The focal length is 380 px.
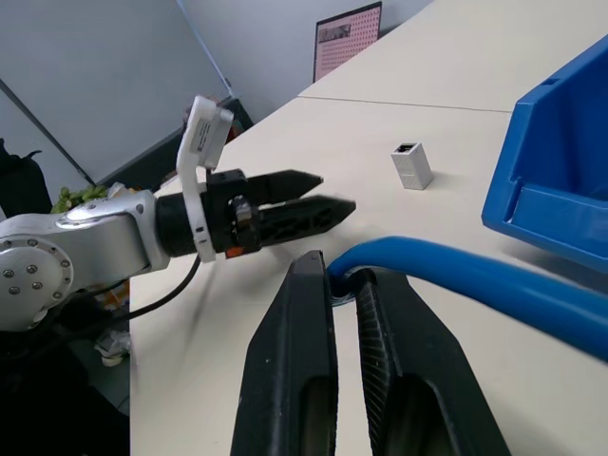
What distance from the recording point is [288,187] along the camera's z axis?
28.6 centimetres

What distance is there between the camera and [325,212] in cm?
25.2

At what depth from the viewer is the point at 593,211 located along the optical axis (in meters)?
0.136

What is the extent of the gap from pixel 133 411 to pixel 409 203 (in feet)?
0.778

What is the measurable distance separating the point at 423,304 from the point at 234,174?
8.30 inches

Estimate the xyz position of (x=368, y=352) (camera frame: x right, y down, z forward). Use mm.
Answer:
(13, 24, 71)

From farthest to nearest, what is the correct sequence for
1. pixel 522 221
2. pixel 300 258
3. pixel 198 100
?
pixel 198 100 > pixel 522 221 > pixel 300 258

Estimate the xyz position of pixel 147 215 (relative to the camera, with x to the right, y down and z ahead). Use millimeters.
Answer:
(-103, -8, 252)

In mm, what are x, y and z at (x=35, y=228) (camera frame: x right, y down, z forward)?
(-168, 1, 234)

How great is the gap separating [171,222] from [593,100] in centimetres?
24.3

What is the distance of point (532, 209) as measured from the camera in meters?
0.158

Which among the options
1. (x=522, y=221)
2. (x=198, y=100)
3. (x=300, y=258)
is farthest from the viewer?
(x=198, y=100)

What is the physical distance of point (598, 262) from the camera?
13.5 cm

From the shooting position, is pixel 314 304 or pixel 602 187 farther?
pixel 602 187

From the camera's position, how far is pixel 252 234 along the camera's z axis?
0.797 feet

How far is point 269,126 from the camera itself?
1.987 feet

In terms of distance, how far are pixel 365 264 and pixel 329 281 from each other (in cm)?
1.6

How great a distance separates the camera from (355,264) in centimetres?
7.7

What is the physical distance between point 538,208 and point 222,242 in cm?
18.4

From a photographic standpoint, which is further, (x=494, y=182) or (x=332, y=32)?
(x=332, y=32)

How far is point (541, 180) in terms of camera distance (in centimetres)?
16.9

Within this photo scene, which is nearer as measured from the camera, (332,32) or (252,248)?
(252,248)

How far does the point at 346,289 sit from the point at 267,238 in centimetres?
16.8
